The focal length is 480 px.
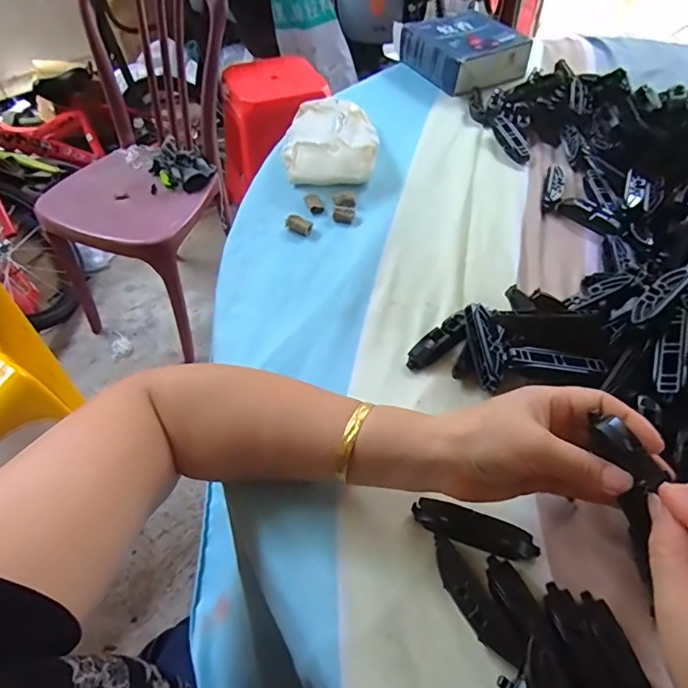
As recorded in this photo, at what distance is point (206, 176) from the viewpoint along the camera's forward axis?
4.050 feet

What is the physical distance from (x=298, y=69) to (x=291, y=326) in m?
1.419

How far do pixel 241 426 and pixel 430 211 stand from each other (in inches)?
13.44

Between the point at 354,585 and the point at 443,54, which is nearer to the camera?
the point at 354,585

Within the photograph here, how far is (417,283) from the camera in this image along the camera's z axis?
1.503 ft

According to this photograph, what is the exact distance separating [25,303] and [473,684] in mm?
1765

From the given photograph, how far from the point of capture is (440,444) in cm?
26.7

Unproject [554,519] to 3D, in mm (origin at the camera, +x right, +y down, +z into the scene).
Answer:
(142, 118, 322)

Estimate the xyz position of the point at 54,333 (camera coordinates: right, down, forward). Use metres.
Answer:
(-0.953, -0.036, 1.567)

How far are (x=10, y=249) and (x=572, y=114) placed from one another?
1580mm

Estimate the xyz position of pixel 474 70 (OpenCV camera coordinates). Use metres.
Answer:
(0.185, -0.389, 0.676)

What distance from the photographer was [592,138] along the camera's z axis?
591mm

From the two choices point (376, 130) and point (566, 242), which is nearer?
point (566, 242)

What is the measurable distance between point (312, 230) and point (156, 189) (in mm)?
962

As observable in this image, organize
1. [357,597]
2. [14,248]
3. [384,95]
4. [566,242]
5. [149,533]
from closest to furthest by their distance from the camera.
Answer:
[357,597]
[566,242]
[384,95]
[149,533]
[14,248]

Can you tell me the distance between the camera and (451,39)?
70.6cm

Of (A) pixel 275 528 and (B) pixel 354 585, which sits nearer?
(B) pixel 354 585

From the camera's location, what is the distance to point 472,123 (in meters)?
0.651

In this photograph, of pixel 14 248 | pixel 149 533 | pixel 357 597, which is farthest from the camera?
pixel 14 248

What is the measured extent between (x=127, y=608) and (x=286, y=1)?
224.9 cm

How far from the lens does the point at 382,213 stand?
52.6cm

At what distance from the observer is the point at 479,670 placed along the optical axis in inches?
10.58

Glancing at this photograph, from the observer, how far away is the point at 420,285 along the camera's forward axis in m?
0.457
